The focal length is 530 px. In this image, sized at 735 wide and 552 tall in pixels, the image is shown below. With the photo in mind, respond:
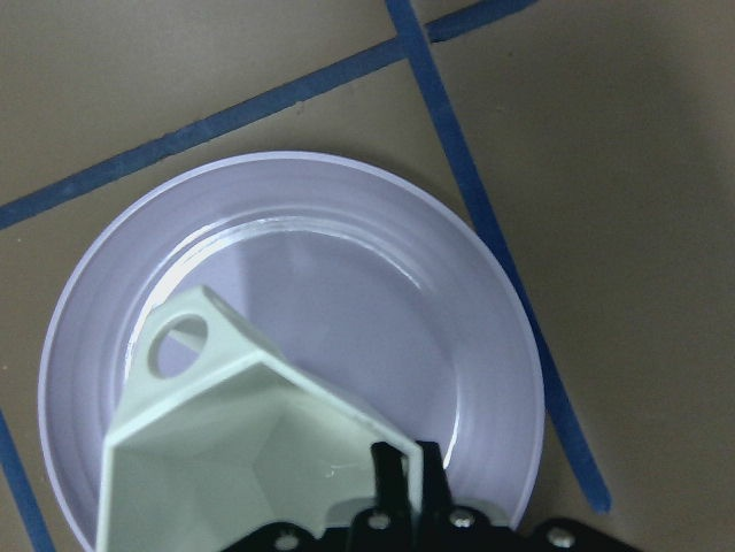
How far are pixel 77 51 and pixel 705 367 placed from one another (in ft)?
0.996

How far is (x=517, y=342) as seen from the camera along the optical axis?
20.3 cm

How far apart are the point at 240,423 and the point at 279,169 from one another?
9.9 cm

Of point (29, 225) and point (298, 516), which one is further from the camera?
point (29, 225)

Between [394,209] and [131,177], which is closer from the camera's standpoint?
[394,209]

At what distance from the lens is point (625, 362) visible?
223 mm

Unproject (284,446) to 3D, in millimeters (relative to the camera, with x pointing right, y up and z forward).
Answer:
(-36, -71, 219)

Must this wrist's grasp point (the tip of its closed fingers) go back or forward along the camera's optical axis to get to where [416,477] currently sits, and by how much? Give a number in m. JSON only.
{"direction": "back", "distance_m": 0.024}

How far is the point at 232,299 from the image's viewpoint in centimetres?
22.9

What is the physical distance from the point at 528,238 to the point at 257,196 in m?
0.115

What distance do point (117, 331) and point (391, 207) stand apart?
127 mm

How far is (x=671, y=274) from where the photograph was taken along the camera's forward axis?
22.2 cm

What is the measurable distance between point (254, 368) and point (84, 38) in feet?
0.557

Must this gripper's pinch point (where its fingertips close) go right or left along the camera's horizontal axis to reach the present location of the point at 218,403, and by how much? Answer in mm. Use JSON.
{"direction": "left", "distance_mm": 66}

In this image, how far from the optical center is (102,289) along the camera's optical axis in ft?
0.716

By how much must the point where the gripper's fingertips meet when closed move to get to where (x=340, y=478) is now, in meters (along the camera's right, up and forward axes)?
(-0.025, -0.025, 0.056)

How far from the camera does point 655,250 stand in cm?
22.2

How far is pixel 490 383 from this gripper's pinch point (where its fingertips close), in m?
0.067

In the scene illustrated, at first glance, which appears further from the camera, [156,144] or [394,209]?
[156,144]

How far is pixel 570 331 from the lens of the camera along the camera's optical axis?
22.4 centimetres

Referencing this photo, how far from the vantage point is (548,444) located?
0.741 ft

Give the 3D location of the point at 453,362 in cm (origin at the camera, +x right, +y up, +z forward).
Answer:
(3.3, -3.6, 22.1)

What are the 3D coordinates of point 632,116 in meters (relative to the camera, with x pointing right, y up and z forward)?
(0.108, 0.066, 0.221)

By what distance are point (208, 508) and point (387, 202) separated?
0.421ft

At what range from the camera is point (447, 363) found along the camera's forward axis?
0.727 feet
